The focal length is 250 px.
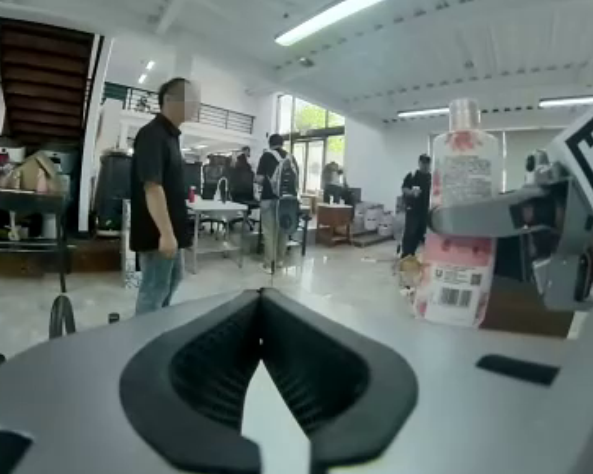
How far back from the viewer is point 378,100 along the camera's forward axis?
416.3 centimetres

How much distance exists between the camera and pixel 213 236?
340.8cm

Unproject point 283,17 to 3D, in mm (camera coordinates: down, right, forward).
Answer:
(-2223, -68, 1884)

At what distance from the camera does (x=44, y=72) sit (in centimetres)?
168.8

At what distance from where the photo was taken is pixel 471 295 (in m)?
0.214

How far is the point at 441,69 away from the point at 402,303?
10.384 ft

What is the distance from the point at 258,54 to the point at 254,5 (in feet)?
3.405

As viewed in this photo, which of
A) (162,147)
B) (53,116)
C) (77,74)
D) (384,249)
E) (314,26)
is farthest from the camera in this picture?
(384,249)

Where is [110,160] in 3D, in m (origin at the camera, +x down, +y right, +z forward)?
(-0.742, -2.015, 2.123)

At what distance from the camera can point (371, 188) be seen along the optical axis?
6.066 m

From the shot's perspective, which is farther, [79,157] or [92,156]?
[79,157]

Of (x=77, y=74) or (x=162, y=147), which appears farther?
(x=77, y=74)

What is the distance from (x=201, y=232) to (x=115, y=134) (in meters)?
1.972

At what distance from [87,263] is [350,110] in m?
5.102

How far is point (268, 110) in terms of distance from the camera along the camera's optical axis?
5959 mm

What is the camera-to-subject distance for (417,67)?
9.351 feet

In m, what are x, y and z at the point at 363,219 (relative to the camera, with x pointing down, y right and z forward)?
(-0.383, 1.621, 5.967)

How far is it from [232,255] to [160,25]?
3.065m

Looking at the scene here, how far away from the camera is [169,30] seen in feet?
6.231

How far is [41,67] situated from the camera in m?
1.608

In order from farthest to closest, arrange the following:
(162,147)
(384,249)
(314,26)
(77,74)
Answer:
(384,249)
(77,74)
(314,26)
(162,147)

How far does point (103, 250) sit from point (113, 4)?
2645mm
